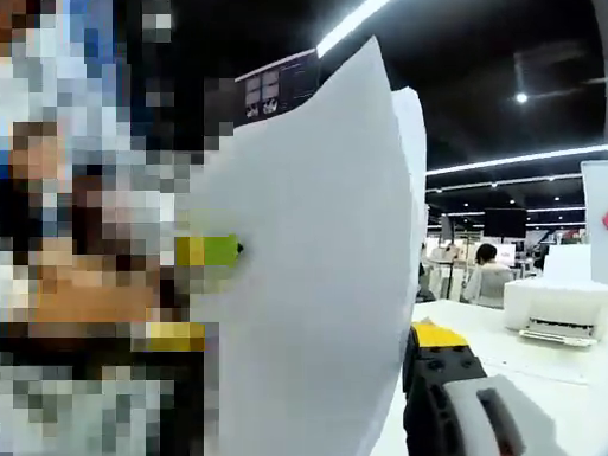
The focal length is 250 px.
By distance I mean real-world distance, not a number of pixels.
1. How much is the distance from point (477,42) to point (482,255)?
218.7 centimetres.
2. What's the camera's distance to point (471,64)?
176.0 centimetres.
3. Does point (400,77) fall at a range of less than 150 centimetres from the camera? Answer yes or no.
No.
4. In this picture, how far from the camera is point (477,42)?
143.4 centimetres.
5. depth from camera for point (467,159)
364.4 centimetres.
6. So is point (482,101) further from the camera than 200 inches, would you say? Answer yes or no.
No.
